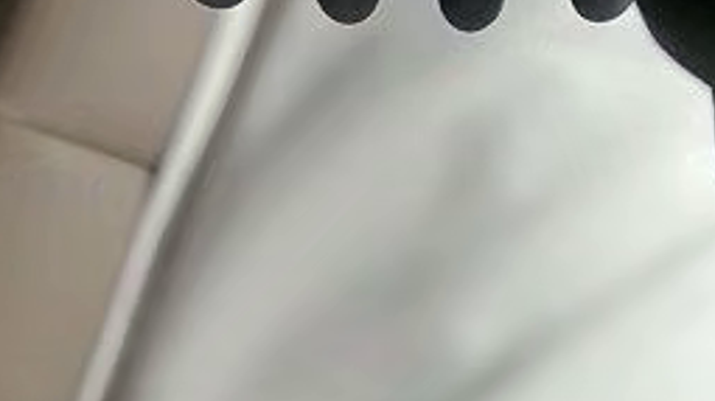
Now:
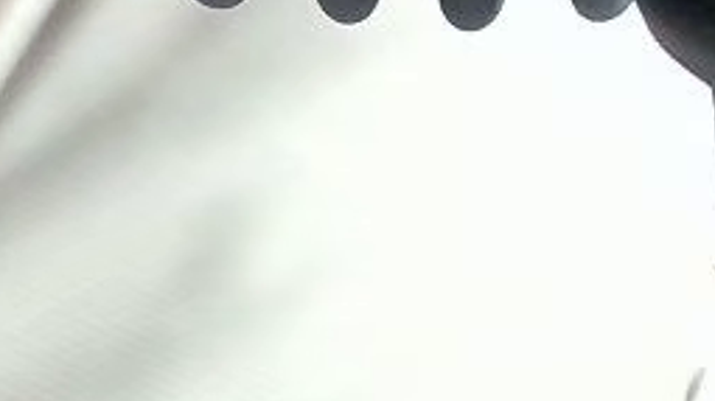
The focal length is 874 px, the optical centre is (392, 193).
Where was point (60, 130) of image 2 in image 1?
[307, 83]
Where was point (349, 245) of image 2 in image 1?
[590, 145]
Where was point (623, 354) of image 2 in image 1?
out of view
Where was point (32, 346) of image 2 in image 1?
[324, 273]
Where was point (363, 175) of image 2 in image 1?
[592, 77]
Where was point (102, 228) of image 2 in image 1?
[363, 163]
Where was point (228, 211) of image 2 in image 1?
[472, 131]
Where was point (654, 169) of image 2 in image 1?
out of view
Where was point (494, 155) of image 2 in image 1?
out of view
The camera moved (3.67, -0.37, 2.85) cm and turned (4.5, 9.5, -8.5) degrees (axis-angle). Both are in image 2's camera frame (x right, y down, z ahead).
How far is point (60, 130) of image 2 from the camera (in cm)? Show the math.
Same point in image 1: (307, 83)
Lens distortion: small
Without the rotation = (307, 83) rotated by (-4.5, -9.5, 8.5) degrees = (171, 127)
Disparity in x = 171 - 60 = 111 px
Pixels from centre = 171 - 392 = -221 px
Depth = (focal length * move right - pixels from centre * move ahead) / disparity = (874 * 3.67 - (-221) * 2.85) / 111 = (3207.58 - (-629.85)) / 111 = 3837.43 / 111 = 34.6 cm
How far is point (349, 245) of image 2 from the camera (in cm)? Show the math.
Same point in image 1: (590, 145)
Lens distortion: small
Without the rotation = (590, 145) rotated by (-4.5, -9.5, 8.5) degrees = (442, 232)
Disparity in x = 442 - 349 = 93 px
Pixels from centre = 442 - 392 = 50 px
Depth = (focal length * move right - pixels from centre * move ahead) / disparity = (874 * 3.67 - 50 * 2.85) / 93 = (3207.58 - 142.5) / 93 = 3065.08 / 93 = 33.0 cm
